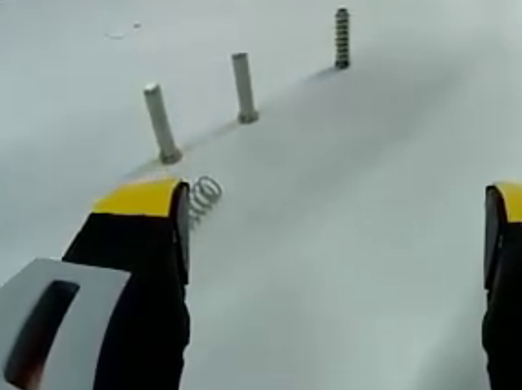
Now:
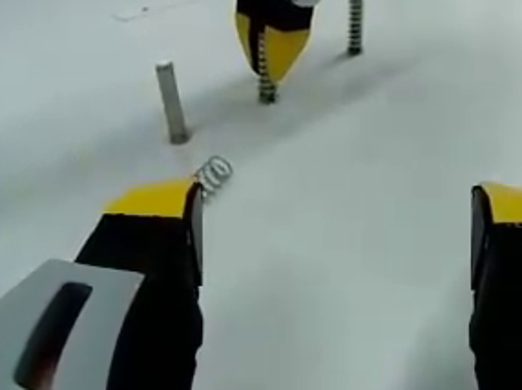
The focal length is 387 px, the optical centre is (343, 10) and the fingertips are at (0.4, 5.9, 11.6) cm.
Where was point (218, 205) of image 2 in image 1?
[208, 224]
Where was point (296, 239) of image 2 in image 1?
[286, 255]
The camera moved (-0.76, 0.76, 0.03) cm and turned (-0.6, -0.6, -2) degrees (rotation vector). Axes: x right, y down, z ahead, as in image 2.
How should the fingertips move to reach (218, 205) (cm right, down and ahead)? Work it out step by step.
Same point in image 1: (208, 224)
Lens distortion: too large to triangulate
Depth by eye ≈ 18.4 cm
Right of the camera ≈ -6.9 cm
Down from the camera ≈ 10.7 cm
Offset = (right, down, depth) - fingertips = (-6.9, 10.7, 18.4) - (0.4, 5.9, 11.6) = (-7.3, 4.8, 6.8) cm
Between the fingers? no
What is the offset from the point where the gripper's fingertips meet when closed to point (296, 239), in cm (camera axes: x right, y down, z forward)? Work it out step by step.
Same point in image 1: (286, 255)
Lens distortion: too large to triangulate
Depth by eye ≈ 16.6 cm
Right of the camera ≈ -2.3 cm
Down from the camera ≈ 11.3 cm
Offset = (right, down, depth) - fingertips = (-2.3, 11.3, 16.6) - (0.4, 5.9, 11.6) = (-2.7, 5.4, 5.0) cm
Between the fingers? no
